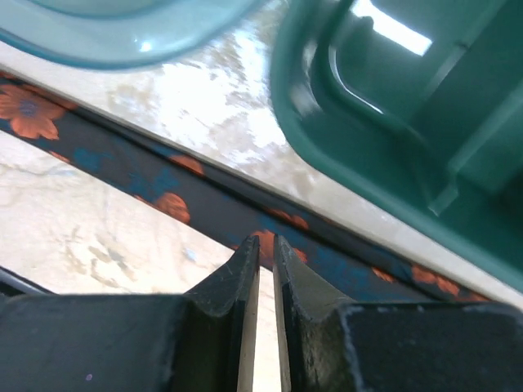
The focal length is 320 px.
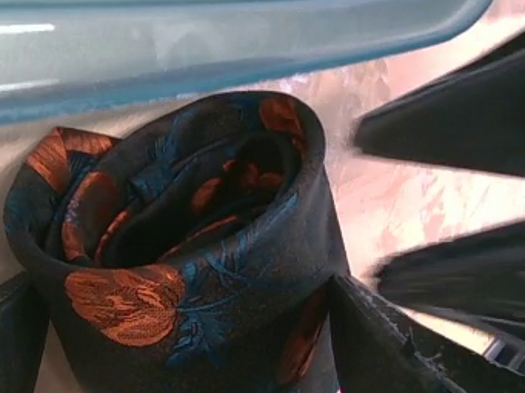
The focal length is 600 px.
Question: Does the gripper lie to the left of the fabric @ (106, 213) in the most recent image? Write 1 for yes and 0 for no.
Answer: 0

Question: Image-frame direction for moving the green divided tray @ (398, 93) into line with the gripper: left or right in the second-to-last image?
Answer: left

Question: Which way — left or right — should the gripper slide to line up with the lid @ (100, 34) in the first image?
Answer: left

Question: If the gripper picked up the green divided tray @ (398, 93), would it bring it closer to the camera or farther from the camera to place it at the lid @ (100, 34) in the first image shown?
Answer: closer

